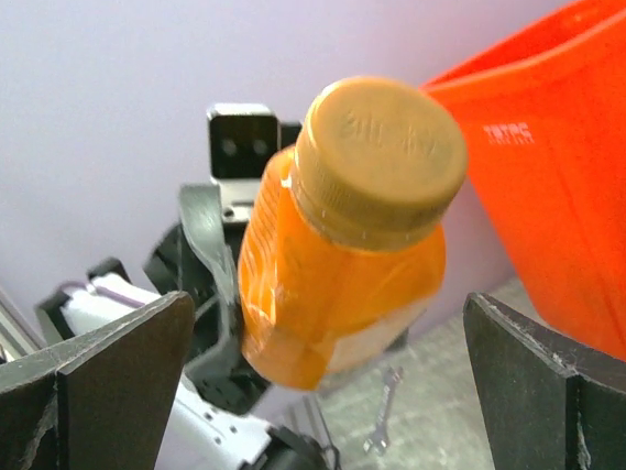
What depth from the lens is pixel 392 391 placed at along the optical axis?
0.719 metres

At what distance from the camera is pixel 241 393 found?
351 mm

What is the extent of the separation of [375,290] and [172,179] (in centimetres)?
62.8

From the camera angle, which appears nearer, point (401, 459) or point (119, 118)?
point (401, 459)

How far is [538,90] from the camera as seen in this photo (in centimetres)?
40.2

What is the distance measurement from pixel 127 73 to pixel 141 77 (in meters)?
0.019

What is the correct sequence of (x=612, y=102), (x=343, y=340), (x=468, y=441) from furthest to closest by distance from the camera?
(x=468, y=441)
(x=612, y=102)
(x=343, y=340)

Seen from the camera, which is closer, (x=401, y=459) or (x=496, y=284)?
(x=401, y=459)

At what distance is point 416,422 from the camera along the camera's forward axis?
0.634 m

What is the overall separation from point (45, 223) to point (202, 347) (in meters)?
0.568

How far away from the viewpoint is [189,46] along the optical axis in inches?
26.66

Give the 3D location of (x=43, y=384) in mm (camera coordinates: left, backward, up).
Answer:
(44, -81, -25)

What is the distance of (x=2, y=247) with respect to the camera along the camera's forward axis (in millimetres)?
685

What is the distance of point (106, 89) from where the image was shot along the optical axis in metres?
0.669

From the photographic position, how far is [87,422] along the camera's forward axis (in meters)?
0.093

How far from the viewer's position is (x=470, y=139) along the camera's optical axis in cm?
56.1

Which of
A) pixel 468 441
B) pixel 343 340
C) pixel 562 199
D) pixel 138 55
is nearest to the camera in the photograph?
pixel 343 340

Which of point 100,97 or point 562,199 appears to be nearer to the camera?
point 562,199

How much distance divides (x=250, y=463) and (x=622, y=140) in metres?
0.462

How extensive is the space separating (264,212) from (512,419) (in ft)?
0.278

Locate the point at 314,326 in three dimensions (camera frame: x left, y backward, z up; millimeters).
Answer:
(-1, -132, -25)

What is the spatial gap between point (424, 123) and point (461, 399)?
60.2cm

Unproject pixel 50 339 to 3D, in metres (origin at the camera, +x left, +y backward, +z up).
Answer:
(0.270, -0.508, -0.108)
